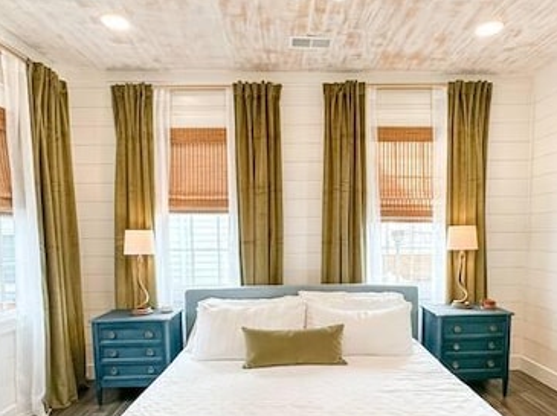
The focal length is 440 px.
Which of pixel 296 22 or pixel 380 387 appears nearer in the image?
pixel 380 387

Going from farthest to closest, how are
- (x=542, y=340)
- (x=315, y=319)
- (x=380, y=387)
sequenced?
(x=542, y=340) > (x=315, y=319) > (x=380, y=387)

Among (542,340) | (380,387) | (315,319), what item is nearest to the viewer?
(380,387)

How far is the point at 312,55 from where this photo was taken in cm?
380

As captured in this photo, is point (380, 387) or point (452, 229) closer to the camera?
point (380, 387)

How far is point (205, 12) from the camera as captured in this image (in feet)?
10.4

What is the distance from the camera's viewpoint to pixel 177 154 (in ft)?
13.8

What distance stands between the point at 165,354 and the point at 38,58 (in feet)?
8.68

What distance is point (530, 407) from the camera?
3.18 m

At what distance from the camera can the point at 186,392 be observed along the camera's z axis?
2.34 metres

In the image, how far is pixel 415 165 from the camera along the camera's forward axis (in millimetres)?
4124

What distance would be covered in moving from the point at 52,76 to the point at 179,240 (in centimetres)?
166

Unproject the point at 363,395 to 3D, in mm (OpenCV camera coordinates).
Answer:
(451, 987, 2199)

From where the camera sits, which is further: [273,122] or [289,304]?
[273,122]

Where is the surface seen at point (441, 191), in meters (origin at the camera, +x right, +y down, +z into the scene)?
(1.52, -0.14, 4.08)

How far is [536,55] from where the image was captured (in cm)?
375

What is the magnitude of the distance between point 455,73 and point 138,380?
385 cm

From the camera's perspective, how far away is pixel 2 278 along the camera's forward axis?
11.1 ft

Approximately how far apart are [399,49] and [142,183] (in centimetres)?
243

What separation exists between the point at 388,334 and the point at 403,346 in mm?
137

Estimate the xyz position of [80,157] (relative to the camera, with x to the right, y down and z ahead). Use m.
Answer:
(-1.77, -0.42, 4.24)

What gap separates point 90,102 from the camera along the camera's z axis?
4.24m

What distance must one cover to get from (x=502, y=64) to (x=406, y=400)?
10.3 ft
